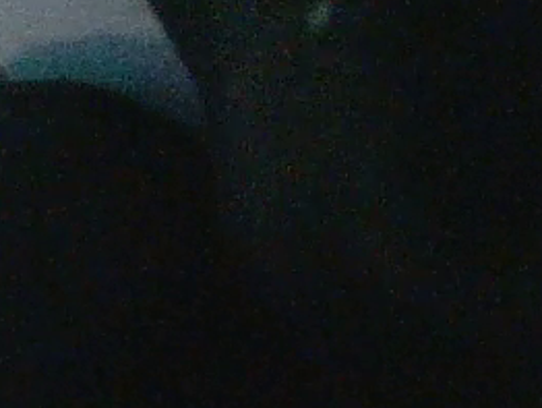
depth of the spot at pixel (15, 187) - 0.06 m.
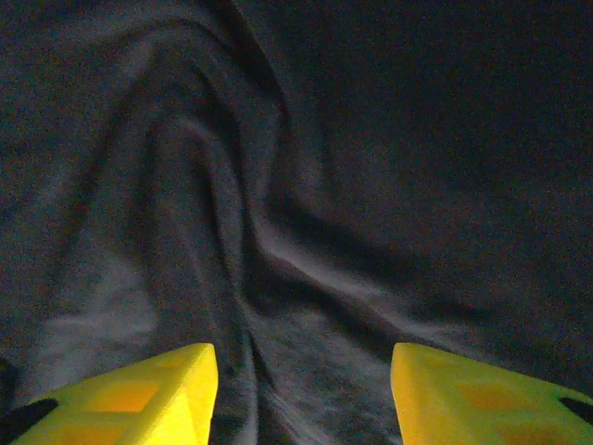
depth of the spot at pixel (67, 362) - 0.23 m.
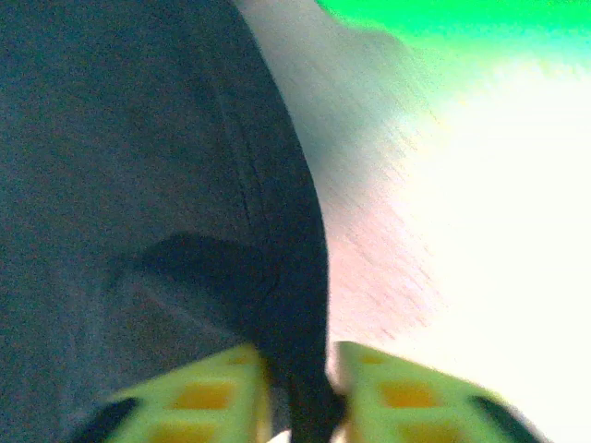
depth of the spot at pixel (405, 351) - 0.29 m.
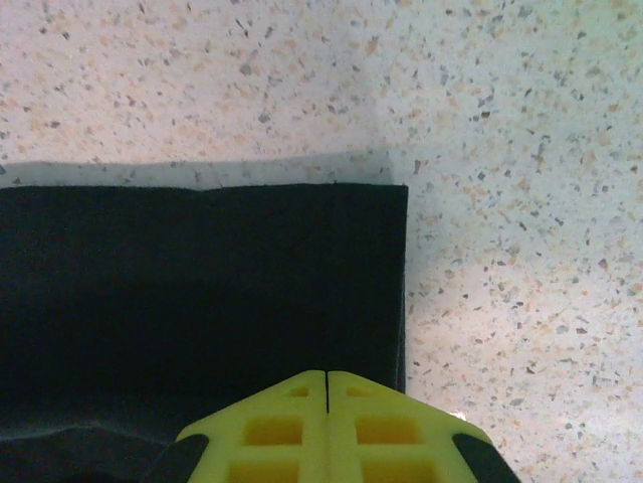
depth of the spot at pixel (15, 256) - 0.14 m.
